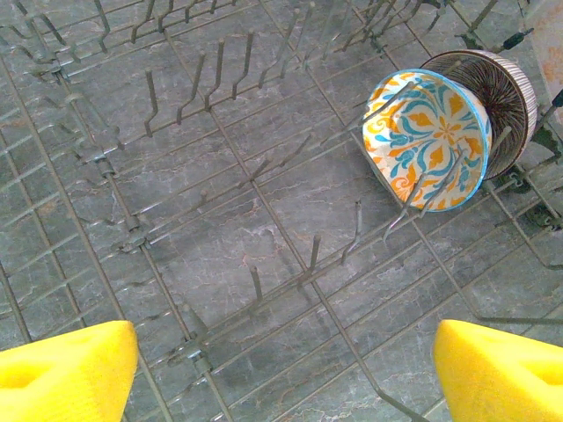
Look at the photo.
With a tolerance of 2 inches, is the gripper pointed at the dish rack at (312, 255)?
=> No
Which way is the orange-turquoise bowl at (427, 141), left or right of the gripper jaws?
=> Right
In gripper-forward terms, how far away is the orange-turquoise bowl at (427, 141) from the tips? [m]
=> 0.253 metres
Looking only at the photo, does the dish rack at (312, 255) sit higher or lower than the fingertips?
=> Higher
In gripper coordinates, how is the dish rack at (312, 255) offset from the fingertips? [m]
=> 0.026 metres right, 0.110 metres down, 0.204 metres forward
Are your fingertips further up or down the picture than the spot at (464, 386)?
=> Up
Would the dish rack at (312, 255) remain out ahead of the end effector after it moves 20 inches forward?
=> No
